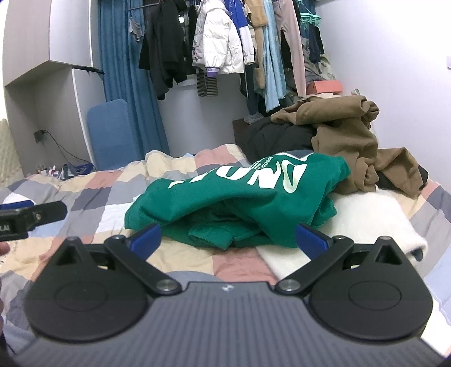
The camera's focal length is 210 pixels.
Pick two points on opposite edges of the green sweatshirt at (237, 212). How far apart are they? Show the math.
Physical size ≈ 19.2 cm
Edges: (236, 167), (238, 247)
Size in the image = √((238 - 236)² + (247 - 167)²) = 80 px
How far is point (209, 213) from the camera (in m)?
0.467
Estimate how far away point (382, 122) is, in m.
1.589
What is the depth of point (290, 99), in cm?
202.1
